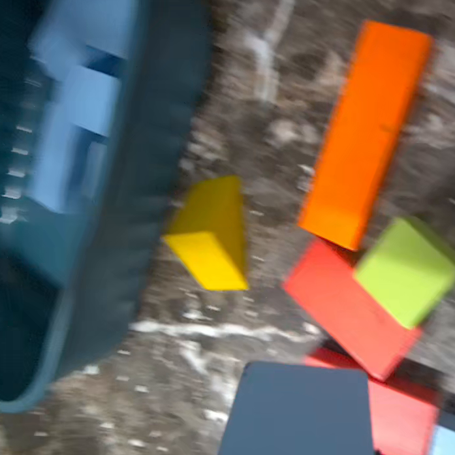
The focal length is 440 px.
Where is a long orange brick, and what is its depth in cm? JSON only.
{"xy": [393, 51], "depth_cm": 18.4}
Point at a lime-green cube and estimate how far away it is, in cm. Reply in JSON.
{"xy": [410, 266], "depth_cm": 16.9}
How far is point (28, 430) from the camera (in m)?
0.33
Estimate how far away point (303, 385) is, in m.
0.10
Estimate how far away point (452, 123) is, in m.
0.19
